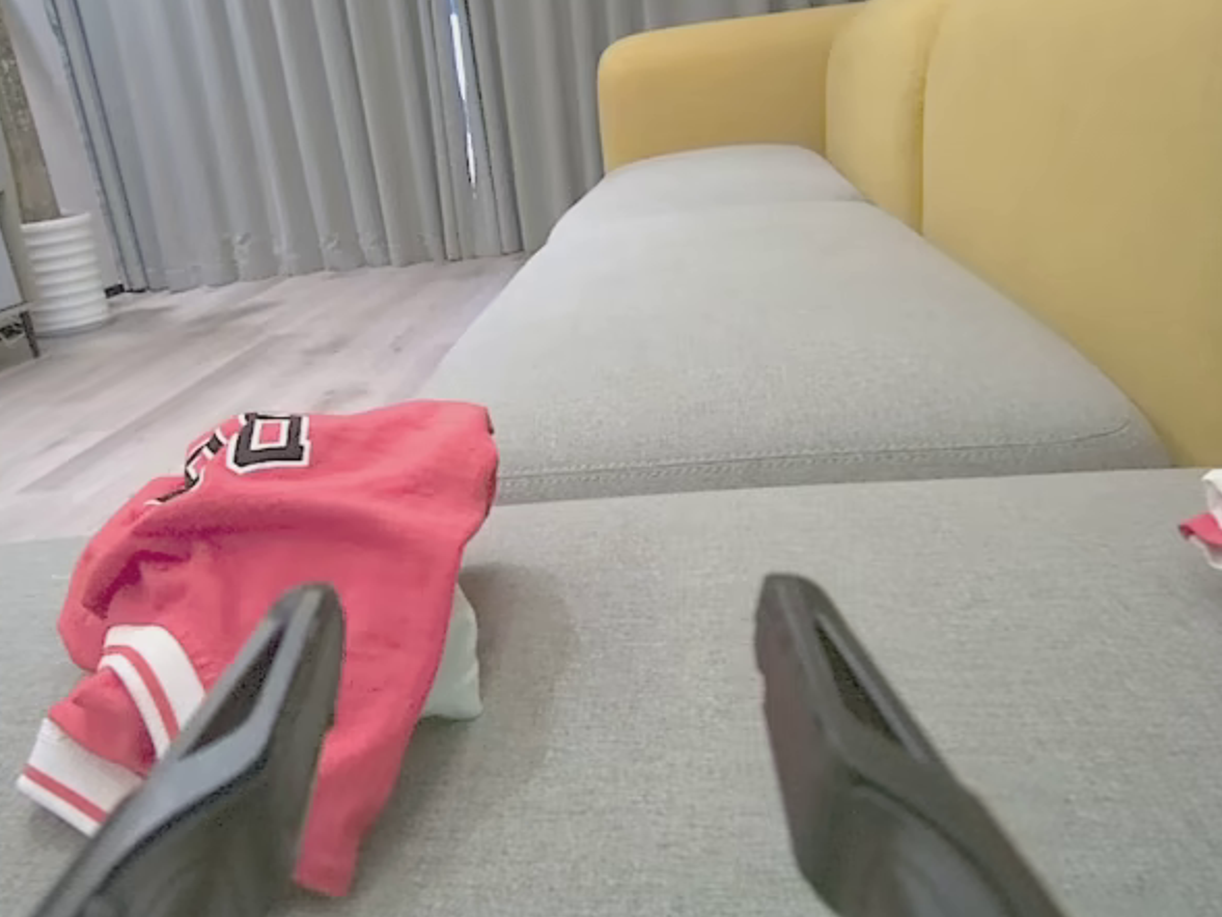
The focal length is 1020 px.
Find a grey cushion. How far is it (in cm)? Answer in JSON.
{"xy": [723, 347], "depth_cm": 78.5}
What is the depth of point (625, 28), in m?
3.49
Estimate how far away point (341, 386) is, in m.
2.33
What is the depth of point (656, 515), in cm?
48.0
